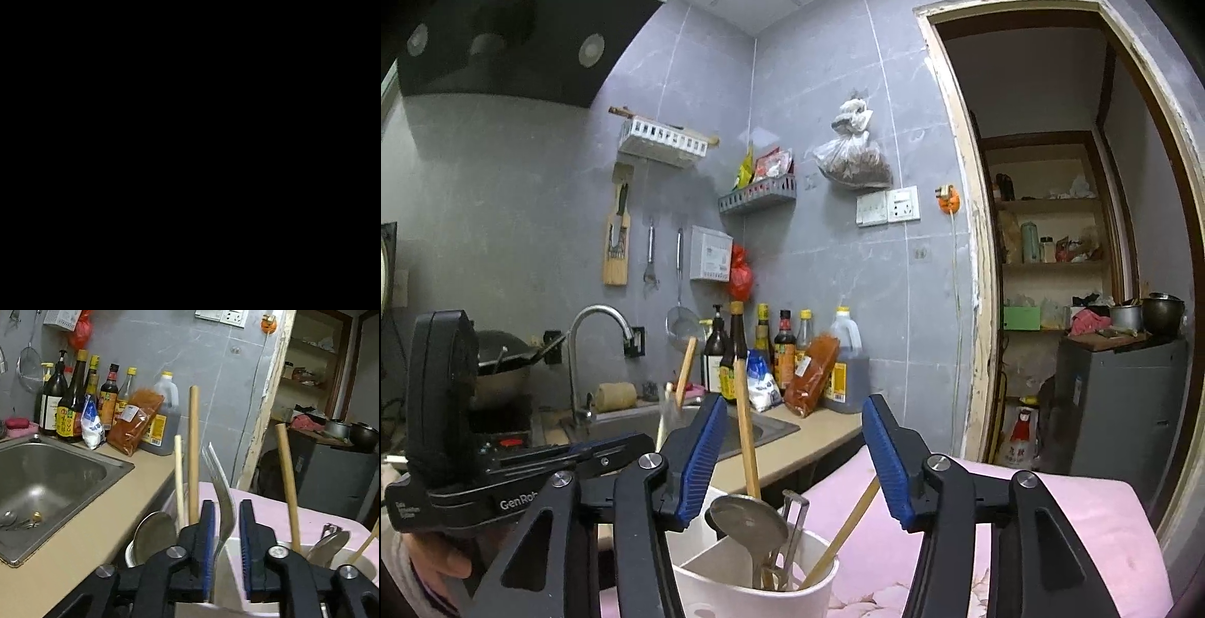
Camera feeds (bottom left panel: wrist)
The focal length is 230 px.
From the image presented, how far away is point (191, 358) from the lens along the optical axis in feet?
2.318

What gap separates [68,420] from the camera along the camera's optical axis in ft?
1.937

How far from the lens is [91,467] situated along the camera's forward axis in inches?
22.02

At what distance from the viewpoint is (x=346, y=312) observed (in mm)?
1436

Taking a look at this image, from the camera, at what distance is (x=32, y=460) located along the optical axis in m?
0.554

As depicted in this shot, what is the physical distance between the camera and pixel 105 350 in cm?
74.0

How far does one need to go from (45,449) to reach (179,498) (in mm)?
580

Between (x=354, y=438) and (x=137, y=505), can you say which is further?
(x=354, y=438)

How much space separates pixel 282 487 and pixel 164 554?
142.5cm

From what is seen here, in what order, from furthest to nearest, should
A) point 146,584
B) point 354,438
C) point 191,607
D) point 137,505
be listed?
point 354,438 → point 137,505 → point 191,607 → point 146,584

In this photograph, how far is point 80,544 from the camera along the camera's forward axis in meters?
0.275

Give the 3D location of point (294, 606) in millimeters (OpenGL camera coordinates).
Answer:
(28, -42, -53)

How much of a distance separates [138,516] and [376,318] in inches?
81.90

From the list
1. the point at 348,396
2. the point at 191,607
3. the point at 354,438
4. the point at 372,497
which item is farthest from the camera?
the point at 348,396

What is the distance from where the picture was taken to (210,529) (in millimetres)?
101

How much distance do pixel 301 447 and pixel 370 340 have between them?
117.5 centimetres

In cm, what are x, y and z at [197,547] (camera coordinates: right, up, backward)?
(0.3, -3.3, -8.8)

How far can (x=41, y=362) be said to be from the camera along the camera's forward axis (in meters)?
0.604

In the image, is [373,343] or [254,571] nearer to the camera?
[254,571]

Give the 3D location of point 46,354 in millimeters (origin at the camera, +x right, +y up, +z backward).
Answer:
(-502, 350, -621)

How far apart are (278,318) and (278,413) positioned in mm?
1374

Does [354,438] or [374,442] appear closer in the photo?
[374,442]
